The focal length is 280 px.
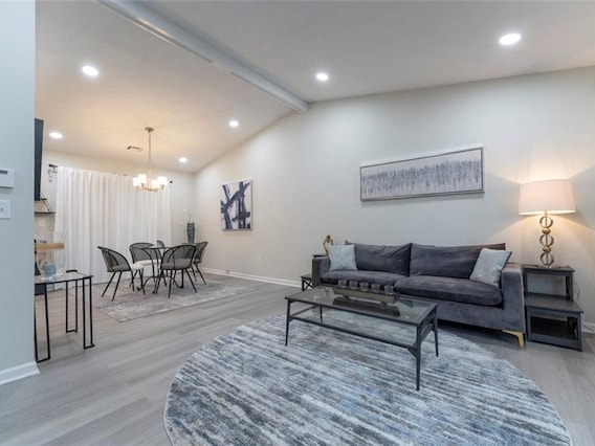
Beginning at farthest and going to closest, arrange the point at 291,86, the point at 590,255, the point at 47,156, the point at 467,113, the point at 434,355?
1. the point at 47,156
2. the point at 291,86
3. the point at 467,113
4. the point at 590,255
5. the point at 434,355

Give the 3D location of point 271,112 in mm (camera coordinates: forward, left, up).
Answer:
(5028, 459, 1982)

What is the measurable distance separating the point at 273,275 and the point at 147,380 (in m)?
3.48

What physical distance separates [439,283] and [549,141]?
198 centimetres

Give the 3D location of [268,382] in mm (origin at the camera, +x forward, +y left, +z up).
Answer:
(1907, 195, -1084)

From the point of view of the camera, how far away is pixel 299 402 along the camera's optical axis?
5.55 ft

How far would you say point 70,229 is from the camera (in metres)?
5.28

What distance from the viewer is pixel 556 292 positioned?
9.68ft

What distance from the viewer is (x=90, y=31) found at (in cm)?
287

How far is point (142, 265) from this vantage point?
16.0 feet

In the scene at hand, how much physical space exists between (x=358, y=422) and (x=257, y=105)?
177 inches

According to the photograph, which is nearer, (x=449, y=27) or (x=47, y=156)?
(x=449, y=27)

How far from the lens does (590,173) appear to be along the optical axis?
284cm

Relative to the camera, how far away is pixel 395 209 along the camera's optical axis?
404cm

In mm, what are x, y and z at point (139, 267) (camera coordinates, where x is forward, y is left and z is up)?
(4647, 2595, -731)

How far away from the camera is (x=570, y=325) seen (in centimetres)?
266

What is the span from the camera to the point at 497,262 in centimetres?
280

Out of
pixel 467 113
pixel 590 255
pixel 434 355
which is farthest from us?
pixel 467 113

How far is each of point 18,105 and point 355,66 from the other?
3.20m

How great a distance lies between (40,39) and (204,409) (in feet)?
12.6

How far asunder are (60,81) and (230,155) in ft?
10.4

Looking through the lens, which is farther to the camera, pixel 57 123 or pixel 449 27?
pixel 57 123
